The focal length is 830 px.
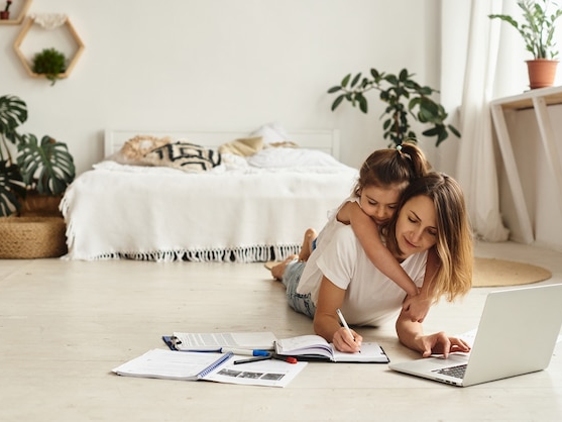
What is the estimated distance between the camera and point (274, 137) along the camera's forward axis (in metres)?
5.62

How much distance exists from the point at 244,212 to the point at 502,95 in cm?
196

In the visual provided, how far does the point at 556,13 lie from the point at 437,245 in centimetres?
274

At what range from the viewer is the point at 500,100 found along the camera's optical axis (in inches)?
198

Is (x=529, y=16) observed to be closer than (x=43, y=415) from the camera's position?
No

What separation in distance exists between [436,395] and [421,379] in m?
0.14

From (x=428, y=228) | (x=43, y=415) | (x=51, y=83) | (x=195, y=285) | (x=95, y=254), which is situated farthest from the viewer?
(x=51, y=83)

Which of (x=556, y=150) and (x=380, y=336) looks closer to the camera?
(x=380, y=336)

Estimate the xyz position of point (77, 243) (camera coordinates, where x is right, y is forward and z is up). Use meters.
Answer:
(-1.05, 4.26, -0.17)

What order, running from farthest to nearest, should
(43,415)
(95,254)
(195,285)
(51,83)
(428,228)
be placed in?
(51,83) > (95,254) > (195,285) > (428,228) > (43,415)

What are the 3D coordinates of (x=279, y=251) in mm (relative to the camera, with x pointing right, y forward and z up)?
(-5, 4348, -215)

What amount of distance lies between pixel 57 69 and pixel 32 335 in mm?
3479

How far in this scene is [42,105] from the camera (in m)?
5.73

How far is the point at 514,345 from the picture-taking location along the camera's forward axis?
6.88 ft

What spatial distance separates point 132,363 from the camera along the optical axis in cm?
218

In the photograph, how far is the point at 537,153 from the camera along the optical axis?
16.7 feet

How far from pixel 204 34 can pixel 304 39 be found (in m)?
0.70

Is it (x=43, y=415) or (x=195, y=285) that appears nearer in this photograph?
(x=43, y=415)

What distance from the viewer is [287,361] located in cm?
224

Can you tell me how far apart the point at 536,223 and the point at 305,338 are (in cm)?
317

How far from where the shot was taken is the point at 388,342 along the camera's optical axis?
253cm

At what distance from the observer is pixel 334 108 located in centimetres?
575

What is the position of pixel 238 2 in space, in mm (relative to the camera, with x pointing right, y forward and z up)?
(-296, 5778, 1457)
